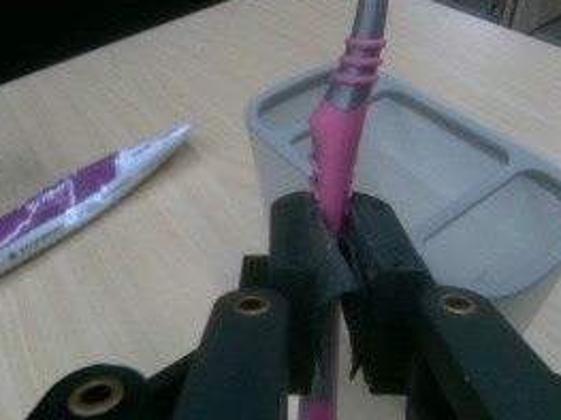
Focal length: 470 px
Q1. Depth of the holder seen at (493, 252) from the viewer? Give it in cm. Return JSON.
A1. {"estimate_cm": 18.0}

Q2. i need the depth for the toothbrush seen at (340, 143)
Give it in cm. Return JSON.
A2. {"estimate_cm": 9.2}

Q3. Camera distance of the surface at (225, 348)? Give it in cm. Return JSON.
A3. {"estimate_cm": 6.1}

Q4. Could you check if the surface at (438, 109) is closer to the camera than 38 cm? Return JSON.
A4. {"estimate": true}

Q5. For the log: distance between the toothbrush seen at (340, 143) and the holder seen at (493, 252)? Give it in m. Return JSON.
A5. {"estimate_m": 0.117}

